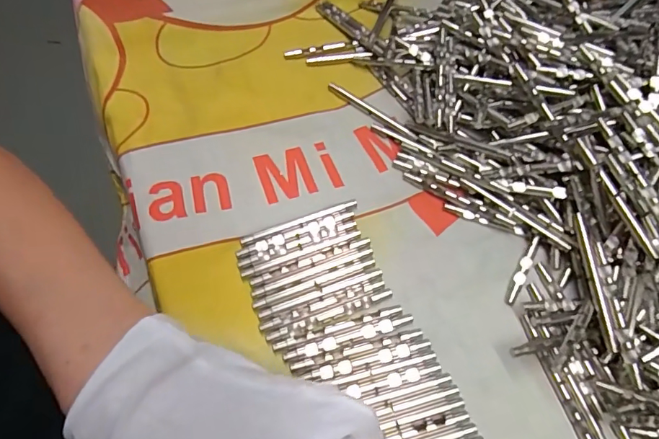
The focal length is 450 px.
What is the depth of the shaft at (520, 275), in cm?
24.6
